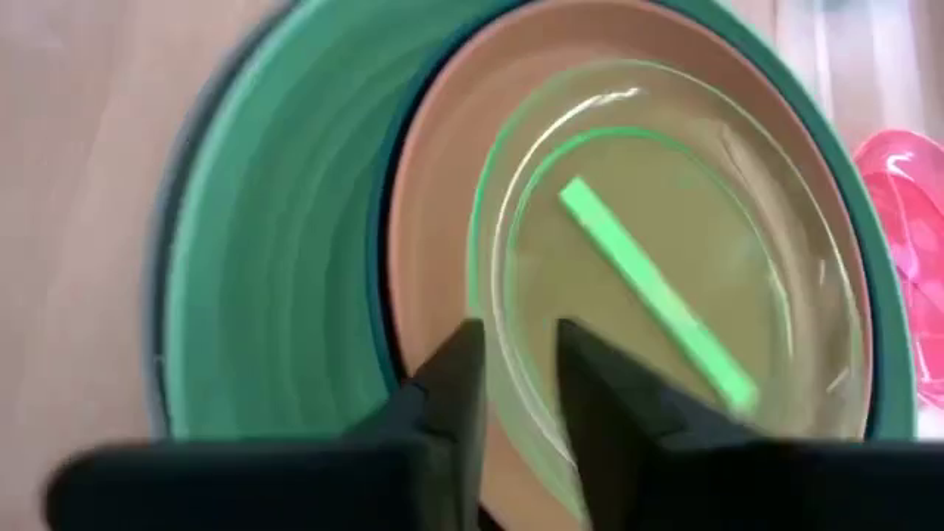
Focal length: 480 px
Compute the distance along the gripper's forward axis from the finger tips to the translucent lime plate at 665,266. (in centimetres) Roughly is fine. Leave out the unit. 7
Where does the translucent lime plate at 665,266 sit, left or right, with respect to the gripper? right
